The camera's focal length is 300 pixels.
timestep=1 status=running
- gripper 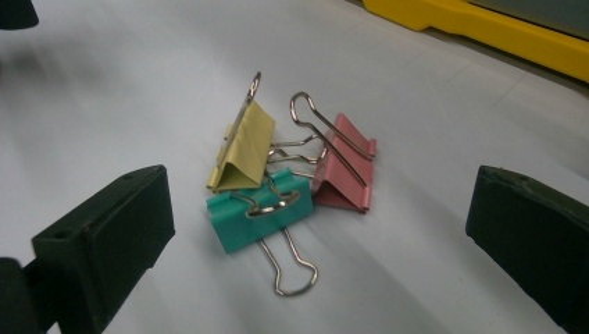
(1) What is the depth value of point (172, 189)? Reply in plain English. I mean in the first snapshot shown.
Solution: 15.0cm or so.
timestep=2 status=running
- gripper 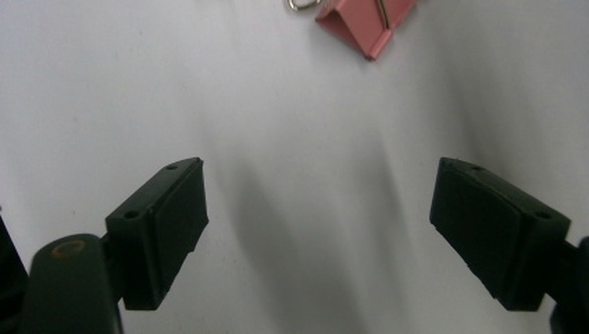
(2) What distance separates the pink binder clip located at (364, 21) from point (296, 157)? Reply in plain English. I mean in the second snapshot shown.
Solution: ~5.5cm
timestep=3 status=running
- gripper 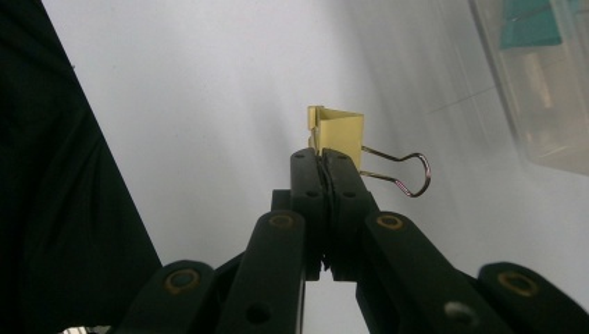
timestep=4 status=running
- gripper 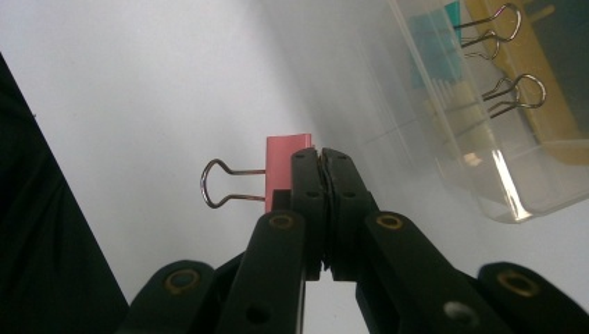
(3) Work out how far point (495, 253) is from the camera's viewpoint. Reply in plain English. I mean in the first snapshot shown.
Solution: Estimated at 8.0cm.
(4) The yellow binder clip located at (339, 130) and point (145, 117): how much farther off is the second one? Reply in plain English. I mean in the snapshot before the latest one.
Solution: It's 9.4cm farther away.
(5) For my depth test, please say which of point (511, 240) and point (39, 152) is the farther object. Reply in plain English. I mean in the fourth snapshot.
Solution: Farther: point (39, 152)
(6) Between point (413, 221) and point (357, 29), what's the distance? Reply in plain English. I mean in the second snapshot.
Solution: They're about 7.7cm apart.
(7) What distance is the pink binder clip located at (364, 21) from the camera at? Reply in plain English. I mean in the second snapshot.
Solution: The depth is 10.3cm.
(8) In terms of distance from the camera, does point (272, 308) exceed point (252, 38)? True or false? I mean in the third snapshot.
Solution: False
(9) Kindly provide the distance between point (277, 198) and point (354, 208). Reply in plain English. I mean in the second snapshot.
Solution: Roughly 3.2cm.
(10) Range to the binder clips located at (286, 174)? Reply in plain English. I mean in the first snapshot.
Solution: It's 13.0cm away.
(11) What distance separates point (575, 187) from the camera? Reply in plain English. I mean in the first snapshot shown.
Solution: The camera is 14.6cm from point (575, 187).
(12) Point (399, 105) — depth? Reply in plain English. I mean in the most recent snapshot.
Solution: It's roughly 21.7cm from the lens.
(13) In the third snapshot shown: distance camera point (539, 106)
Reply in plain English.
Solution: It's 18.4cm away.
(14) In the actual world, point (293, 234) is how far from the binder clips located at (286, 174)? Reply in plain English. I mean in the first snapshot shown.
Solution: They're about 2.7cm apart.
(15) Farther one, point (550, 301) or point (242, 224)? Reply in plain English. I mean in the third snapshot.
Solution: My answer is point (242, 224).
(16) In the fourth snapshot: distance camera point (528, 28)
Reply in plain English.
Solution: It's 18.5cm away.
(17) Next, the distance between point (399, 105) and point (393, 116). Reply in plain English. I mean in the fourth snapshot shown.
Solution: That's roughly 0.9cm.
